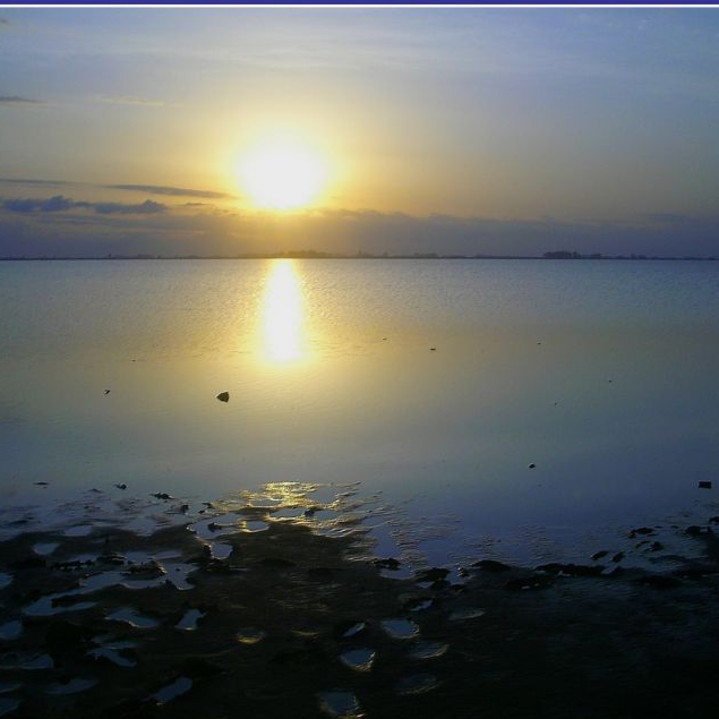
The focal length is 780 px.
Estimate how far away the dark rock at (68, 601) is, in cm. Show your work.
Edges: (52, 604), (81, 599)
Actual span ≈ 37.4 cm
Span in the image = √((81 - 52)² + (604 - 599)²) = 29 px
Depth = focal length · actual span / span in the image = 780 · 37.4 / 29 = 1005.9 cm
